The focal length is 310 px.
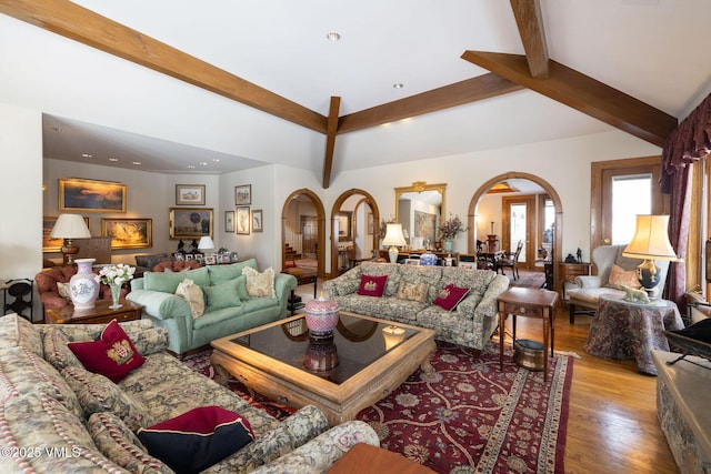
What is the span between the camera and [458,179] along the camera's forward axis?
6.53 m

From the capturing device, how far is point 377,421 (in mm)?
2236

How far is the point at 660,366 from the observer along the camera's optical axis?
2074mm

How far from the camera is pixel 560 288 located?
5316 millimetres

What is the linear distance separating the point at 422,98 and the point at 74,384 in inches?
200

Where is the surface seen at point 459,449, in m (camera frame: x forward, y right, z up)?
(1.96, 0.65, -1.34)

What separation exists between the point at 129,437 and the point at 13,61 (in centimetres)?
449

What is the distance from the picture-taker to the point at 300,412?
4.42 feet

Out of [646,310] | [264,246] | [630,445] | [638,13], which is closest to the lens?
[630,445]

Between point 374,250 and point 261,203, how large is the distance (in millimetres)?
2955

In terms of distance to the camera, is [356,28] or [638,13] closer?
[638,13]

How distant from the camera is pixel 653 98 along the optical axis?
11.7ft

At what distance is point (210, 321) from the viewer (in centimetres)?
332

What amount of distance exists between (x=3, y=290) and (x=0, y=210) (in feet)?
3.24

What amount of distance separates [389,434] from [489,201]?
32.9ft

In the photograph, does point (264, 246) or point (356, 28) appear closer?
point (356, 28)

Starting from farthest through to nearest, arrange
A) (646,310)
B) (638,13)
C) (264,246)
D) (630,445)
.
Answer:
1. (264,246)
2. (646,310)
3. (638,13)
4. (630,445)

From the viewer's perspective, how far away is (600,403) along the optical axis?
2.45 m

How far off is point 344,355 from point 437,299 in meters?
1.69

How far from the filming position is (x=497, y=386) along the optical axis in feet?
8.83

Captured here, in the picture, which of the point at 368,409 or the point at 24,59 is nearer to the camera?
the point at 368,409

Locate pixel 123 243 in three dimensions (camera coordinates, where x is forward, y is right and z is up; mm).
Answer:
(7586, -5636, -162)

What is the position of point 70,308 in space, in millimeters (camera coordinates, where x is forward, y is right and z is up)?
(2967, -2712, -677)
